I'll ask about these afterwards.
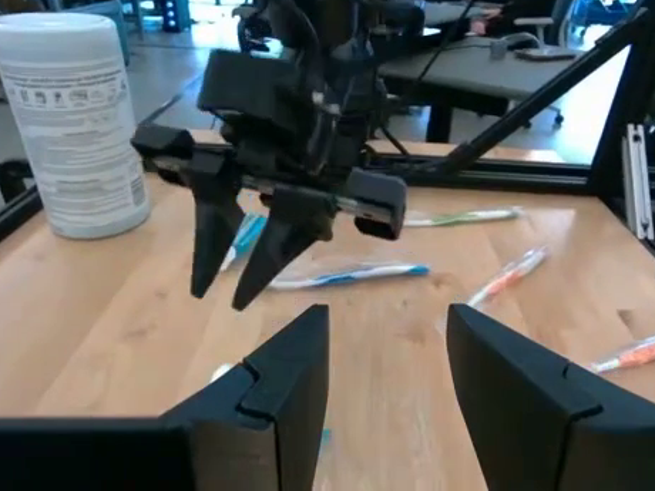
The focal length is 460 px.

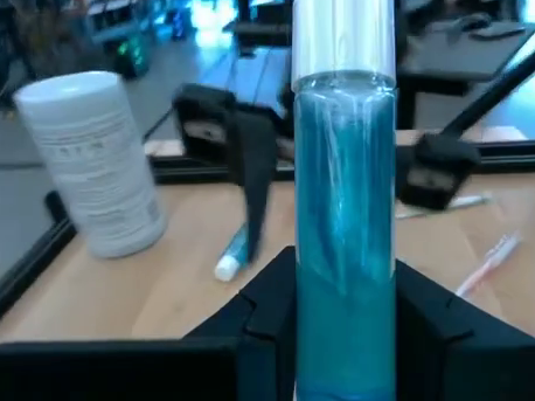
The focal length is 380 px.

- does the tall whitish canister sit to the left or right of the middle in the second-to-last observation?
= left
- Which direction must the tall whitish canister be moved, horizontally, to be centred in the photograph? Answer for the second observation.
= right
